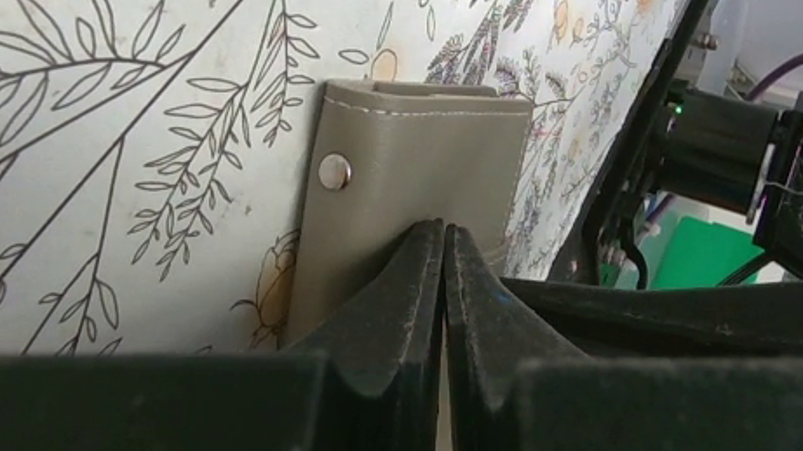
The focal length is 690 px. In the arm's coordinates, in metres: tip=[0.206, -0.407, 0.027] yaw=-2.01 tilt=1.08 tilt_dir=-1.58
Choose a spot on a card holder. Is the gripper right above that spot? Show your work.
Card holder: at (404, 155)
Spot straight below the gripper: (381, 216)
Offset right in the picture: about -0.011 m, after correcting for the viewing angle (in raw pixels, the point is right of the landing spot)
Offset up in the picture: about 0.024 m
Picture right, in the arm's axes = (cos(yaw), sin(yaw)) = (cos(-2.01), sin(-2.01)) = (-0.425, -0.905)
Picture up, in the arm's axes = (-sin(yaw), cos(yaw)) = (0.905, -0.425)
Move = offset right * picture right + offset up * picture up = -0.011 * (-0.425, -0.905) + 0.024 * (0.905, -0.425) = (0.026, 0.000) m
Target = tip + move = (0.206, -0.407) + (0.026, 0.000) = (0.232, -0.407) m
Distance to move = sqrt(0.026^2 + 0.000^2) = 0.026 m
Lined up (within 0.02 m)? 0.026 >= 0.02, so no
